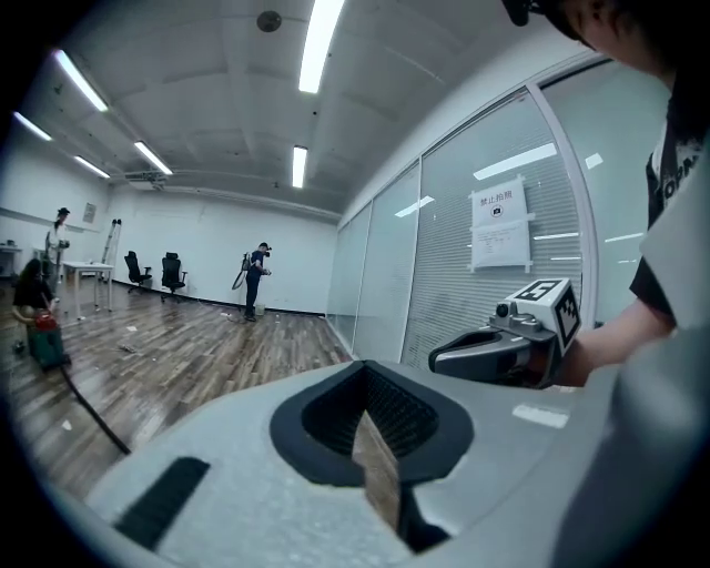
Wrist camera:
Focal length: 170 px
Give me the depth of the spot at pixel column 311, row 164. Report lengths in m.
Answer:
Roughly 3.308 meters from the viewpoint.
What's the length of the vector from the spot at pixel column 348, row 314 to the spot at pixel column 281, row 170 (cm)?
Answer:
They're about 390.4 centimeters apart.
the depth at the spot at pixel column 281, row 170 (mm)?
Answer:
I'd say 3552 millimeters.
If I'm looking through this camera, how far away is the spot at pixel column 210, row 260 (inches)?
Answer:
The camera is 133.2 inches from the spot at pixel column 210, row 260.
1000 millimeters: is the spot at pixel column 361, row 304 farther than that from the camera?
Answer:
yes
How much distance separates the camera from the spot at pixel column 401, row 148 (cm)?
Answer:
I'd estimate 170.2 centimeters.
